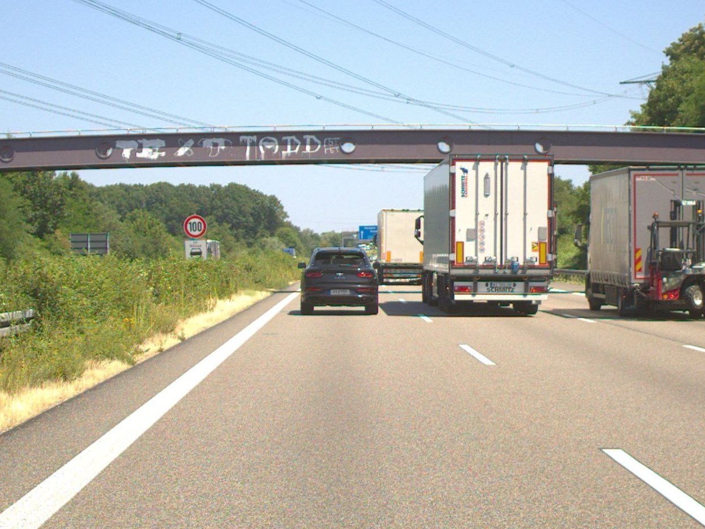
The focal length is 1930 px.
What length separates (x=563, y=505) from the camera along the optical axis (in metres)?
11.6

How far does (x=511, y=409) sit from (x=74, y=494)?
7384 mm

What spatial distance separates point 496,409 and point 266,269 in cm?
5864

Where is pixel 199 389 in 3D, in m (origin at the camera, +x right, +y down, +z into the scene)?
(-1.67, 1.36, 21.10)

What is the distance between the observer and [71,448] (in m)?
15.0

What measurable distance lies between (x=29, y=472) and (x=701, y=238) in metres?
33.7

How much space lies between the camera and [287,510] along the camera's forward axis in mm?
11343

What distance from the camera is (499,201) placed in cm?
4678

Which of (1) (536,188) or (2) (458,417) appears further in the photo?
(1) (536,188)

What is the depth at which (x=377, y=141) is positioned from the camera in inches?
3131

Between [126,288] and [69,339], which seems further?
[126,288]

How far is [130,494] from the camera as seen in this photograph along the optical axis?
476 inches

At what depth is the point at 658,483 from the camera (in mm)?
12728

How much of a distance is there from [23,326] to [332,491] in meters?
10.2

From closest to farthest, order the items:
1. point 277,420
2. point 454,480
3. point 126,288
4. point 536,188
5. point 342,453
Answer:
point 454,480, point 342,453, point 277,420, point 126,288, point 536,188

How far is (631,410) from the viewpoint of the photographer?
18.7m

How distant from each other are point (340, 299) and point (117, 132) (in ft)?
112

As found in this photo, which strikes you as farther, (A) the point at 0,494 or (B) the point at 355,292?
(B) the point at 355,292

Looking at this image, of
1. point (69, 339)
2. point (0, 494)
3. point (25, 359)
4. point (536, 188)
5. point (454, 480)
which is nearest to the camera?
point (0, 494)

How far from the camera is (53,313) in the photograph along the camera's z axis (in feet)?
88.5

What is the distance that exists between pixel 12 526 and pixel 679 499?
4.08 metres

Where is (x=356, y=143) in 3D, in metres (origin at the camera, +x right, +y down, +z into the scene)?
(0.16, -4.93, 79.59)

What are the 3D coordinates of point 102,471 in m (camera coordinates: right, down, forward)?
(-1.73, 1.42, 13.38)
